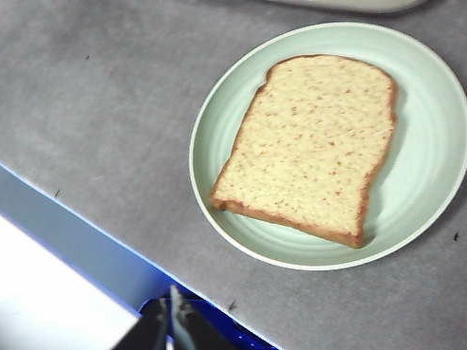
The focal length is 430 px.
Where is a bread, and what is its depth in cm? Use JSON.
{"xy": [310, 142], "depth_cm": 32.1}
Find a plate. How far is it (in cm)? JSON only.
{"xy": [429, 179], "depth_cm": 29.5}
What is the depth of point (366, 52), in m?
0.334
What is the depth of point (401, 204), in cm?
30.0
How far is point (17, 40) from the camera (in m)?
0.528
